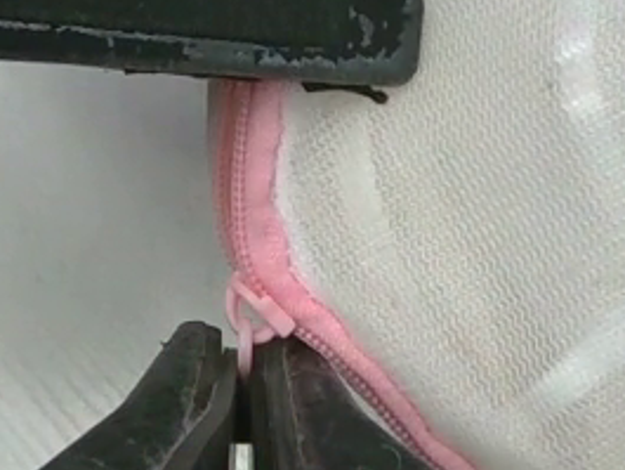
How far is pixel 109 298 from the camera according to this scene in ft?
0.82

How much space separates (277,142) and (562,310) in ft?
0.14

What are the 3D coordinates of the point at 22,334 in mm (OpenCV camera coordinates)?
(-72, 25, 252)

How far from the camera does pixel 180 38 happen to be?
121 millimetres

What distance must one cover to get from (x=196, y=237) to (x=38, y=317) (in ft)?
0.15

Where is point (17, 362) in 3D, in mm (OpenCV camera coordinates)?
(-73, 31, 250)

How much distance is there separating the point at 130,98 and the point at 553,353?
0.16m

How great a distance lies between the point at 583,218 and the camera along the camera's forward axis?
0.13 meters

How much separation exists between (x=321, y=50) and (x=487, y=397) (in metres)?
0.05

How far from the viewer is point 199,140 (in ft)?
0.84

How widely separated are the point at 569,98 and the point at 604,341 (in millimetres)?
32

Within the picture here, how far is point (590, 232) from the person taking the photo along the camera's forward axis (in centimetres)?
13.4

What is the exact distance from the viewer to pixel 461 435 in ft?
0.45

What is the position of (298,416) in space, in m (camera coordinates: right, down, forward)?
(-0.002, 0.019, 0.105)

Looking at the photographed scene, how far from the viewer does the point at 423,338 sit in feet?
0.44

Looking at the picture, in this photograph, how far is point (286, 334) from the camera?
13.5 cm

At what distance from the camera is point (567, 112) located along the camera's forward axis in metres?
0.13
